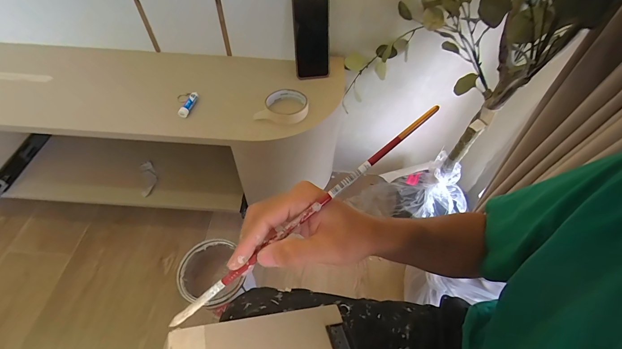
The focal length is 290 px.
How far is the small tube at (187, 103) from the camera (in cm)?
59.1
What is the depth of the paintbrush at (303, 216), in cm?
24.9
